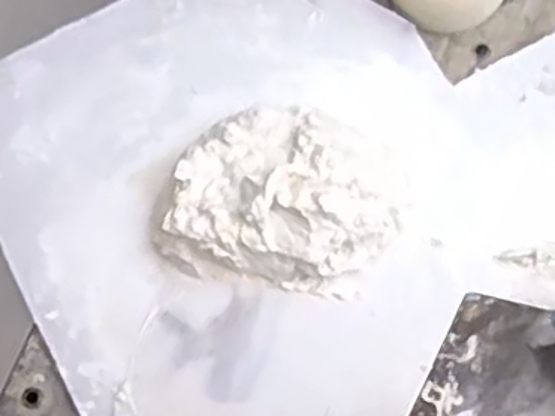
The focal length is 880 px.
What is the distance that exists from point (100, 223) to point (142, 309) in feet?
0.275

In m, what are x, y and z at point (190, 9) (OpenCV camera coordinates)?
(-0.069, -0.163, 0.775)

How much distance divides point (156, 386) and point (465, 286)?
9.42 inches

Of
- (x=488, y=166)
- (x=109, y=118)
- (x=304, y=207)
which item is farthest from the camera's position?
(x=109, y=118)

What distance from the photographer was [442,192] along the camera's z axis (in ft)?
2.195

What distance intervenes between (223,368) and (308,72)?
0.830 ft

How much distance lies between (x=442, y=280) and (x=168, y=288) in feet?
0.671

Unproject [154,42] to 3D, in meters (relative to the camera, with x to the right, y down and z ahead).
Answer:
(-0.098, -0.134, 0.773)

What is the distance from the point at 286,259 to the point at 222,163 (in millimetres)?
83

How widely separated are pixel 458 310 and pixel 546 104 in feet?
0.610

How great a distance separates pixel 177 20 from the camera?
2.543 ft

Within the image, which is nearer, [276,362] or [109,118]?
[276,362]

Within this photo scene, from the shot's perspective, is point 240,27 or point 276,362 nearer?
point 276,362

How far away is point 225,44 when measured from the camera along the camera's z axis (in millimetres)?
762

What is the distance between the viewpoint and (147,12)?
30.69 inches

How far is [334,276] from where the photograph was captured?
66.3 cm

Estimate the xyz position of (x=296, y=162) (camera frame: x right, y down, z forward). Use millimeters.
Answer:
(15, -32, 651)

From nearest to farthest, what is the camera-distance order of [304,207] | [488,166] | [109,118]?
[304,207] → [488,166] → [109,118]

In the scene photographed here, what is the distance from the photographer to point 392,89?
2.354ft

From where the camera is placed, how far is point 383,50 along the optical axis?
0.734m

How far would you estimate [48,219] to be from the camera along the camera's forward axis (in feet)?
2.414

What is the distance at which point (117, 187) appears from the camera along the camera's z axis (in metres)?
0.733

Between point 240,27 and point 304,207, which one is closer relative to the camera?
point 304,207
